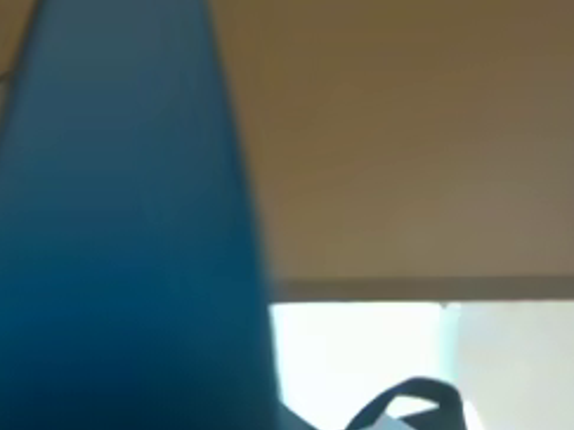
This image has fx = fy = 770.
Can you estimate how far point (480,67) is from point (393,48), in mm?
99 millimetres
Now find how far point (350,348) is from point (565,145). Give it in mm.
1543 millimetres
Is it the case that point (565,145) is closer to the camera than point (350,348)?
Yes
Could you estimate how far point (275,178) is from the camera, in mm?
938 millimetres
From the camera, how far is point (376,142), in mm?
926 millimetres
